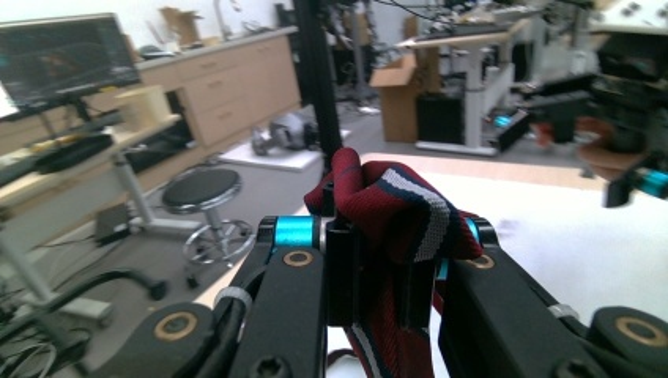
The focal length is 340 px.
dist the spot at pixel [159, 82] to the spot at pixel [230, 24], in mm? Somewhere around 1180 mm.
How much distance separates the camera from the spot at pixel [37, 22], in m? The spot at pixel [37, 22] sits about 1.385 m away.
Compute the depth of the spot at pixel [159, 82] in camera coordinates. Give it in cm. 246.6 cm from the camera.
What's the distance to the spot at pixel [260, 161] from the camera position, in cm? Around 254.5 cm.
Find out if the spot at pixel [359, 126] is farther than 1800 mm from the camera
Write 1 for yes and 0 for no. 1
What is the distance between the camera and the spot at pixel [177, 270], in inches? The camera is 62.7 in from the spot at pixel [177, 270].
